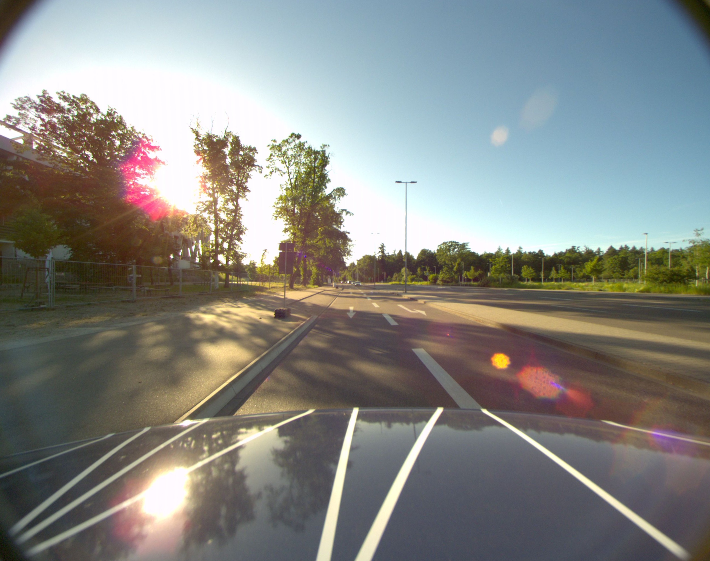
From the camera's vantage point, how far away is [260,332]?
7544 millimetres

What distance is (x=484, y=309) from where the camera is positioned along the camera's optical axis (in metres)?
11.8

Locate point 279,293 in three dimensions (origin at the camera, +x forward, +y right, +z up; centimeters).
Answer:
(2650, -818, -107)

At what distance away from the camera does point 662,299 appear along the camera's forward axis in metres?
16.5

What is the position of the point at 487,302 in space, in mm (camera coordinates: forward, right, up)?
(16915, 8928, -1261)

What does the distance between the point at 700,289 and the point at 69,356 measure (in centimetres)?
3382

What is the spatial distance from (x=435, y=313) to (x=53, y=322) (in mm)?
14037

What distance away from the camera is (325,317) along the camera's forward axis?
11.9 meters

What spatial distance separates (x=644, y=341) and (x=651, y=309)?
976 centimetres

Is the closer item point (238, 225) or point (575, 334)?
point (575, 334)

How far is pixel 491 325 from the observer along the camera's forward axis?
7986mm

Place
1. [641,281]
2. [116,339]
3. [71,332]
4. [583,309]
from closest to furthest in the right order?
[116,339], [71,332], [583,309], [641,281]

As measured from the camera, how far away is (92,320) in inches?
346

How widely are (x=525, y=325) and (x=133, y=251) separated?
1304 inches

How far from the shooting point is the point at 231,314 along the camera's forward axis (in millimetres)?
11252

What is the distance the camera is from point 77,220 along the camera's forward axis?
24.3m

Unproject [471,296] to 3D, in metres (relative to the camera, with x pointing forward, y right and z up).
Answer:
(21.91, 10.13, -1.16)

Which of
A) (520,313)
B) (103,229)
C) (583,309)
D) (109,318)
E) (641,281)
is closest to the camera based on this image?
(109,318)

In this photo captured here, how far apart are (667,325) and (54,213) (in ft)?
126

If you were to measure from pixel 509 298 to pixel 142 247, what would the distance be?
36.2 meters

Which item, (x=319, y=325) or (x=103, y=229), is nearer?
(x=319, y=325)

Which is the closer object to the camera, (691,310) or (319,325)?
(319,325)

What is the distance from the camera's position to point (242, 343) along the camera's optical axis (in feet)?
20.5
